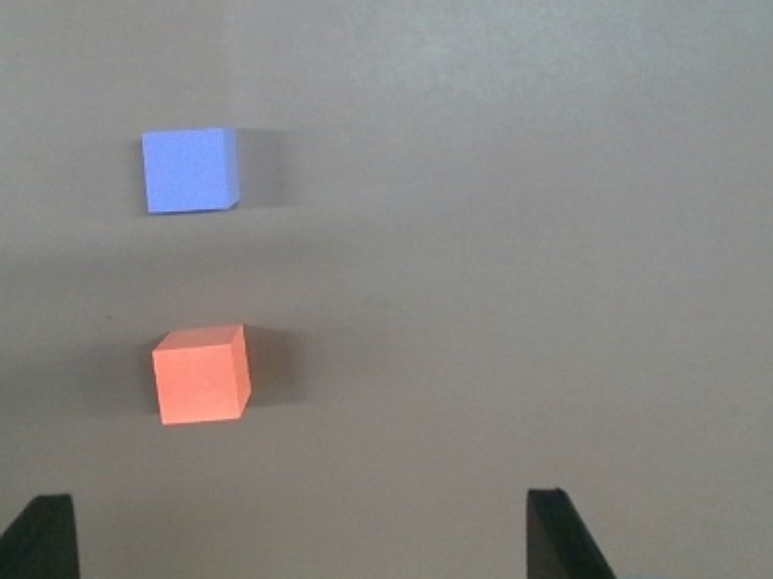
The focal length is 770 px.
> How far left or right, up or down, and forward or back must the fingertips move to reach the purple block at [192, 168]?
104 mm left, then 55 mm up, then 416 mm forward
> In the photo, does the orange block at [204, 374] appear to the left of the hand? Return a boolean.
true
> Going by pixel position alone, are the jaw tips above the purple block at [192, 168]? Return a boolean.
false
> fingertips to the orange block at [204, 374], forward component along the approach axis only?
425 mm
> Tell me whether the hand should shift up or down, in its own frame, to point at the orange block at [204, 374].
down
